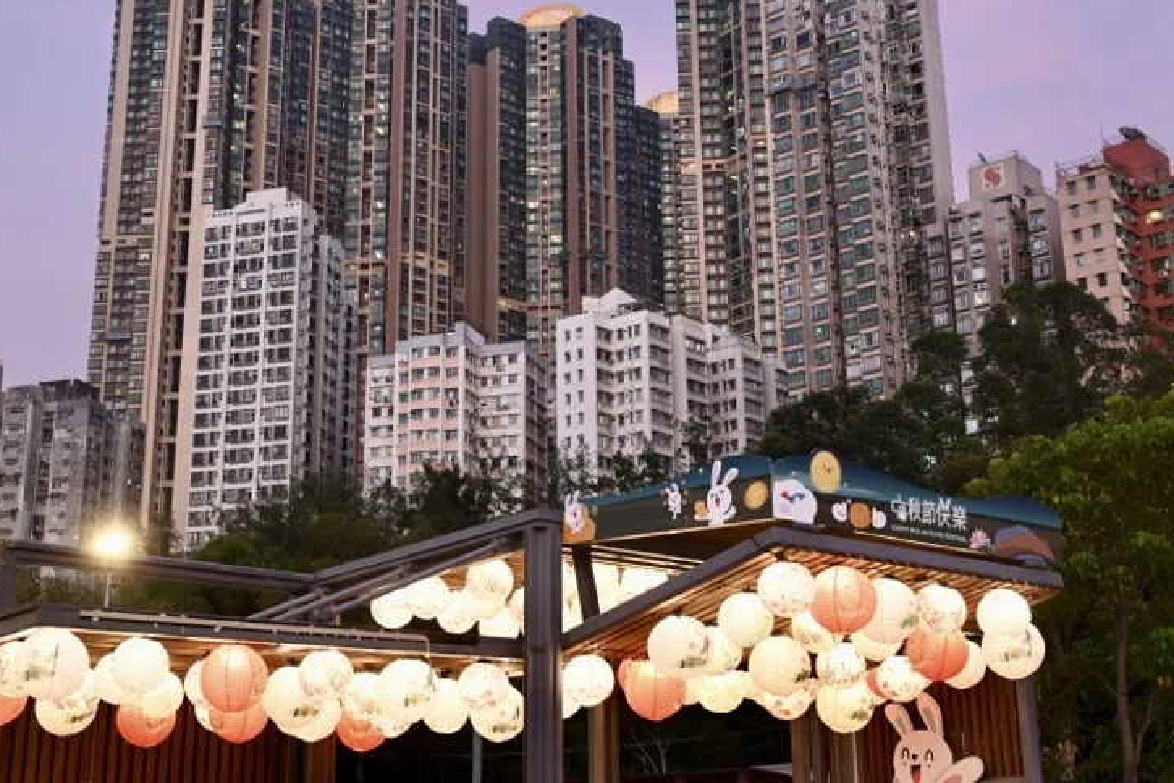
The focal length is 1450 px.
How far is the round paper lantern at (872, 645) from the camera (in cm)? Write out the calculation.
Opposite edges: (849, 637), (898, 651)
Actual size ≈ 33.2 cm
Size in pixels = √((898 - 849)² + (651 - 637)²) = 51 px
Depth = focal length · actual size / size in pixels = 1450 · 33.2 / 51 = 943.9 cm
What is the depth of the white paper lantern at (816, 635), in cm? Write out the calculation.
Opposite edges: (794, 616), (827, 651)
Actual size ≈ 31.0 cm
Size in pixels = √((827 - 794)² + (651 - 616)²) = 48 px
Depth = focal length · actual size / size in pixels = 1450 · 31.0 / 48 = 936.5 cm
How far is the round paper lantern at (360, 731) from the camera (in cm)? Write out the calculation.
Opposite edges: (338, 720), (383, 744)
Actual size ≈ 36.4 cm
Size in pixels = √((383 - 338)² + (744 - 720)²) = 51 px
Depth = focal length · actual size / size in pixels = 1450 · 36.4 / 51 = 1034.9 cm
